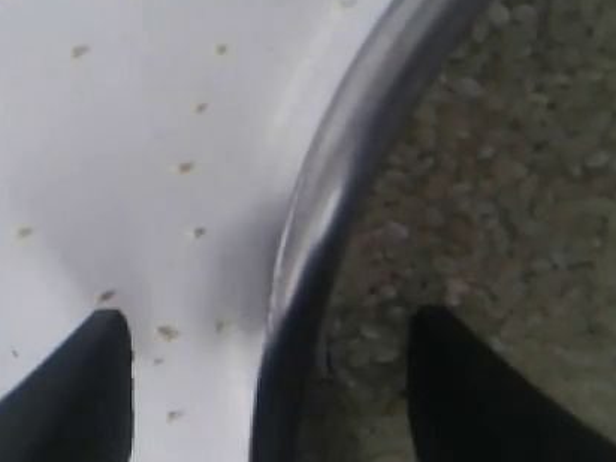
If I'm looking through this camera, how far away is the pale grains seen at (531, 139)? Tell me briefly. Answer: From the viewpoint of this photo, the pale grains seen at (531, 139) is 11.8 cm away.
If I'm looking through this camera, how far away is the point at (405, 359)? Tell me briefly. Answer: From the viewpoint of this photo, the point at (405, 359) is 12.5 cm away.
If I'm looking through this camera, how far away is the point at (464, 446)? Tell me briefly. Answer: From the viewpoint of this photo, the point at (464, 446) is 9.6 cm away.
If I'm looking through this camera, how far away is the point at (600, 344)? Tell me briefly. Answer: From the viewpoint of this photo, the point at (600, 344) is 13.3 cm away.
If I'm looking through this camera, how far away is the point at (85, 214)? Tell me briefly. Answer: From the viewpoint of this photo, the point at (85, 214) is 12.4 cm away.
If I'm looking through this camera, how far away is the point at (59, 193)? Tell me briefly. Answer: From the viewpoint of this photo, the point at (59, 193) is 12.3 cm away.
